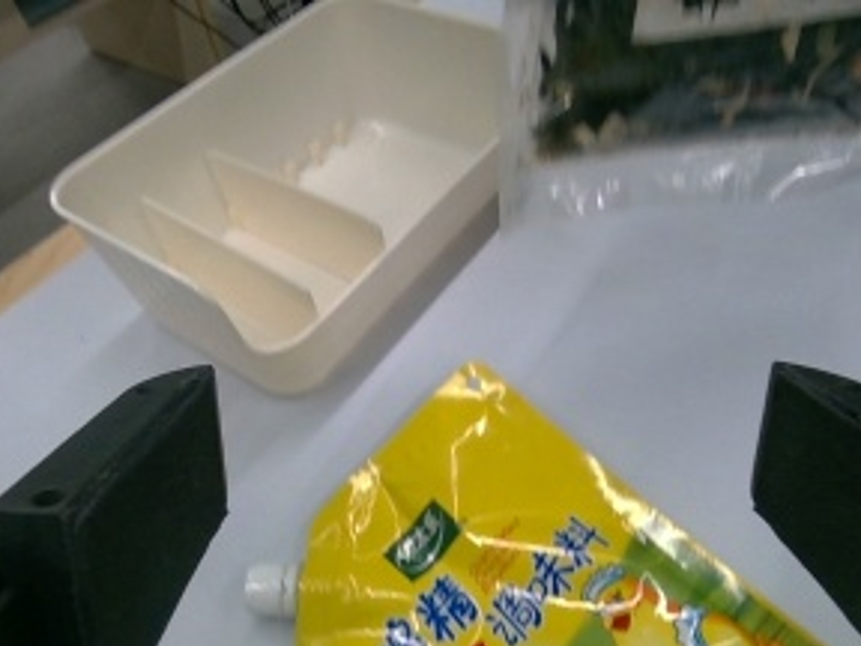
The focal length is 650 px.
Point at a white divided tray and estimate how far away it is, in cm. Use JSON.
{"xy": [279, 198], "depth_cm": 35.1}
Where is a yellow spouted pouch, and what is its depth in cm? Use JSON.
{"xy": [512, 593], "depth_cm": 25.2}
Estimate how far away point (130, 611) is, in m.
0.07
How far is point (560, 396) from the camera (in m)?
0.32
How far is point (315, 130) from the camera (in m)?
0.43
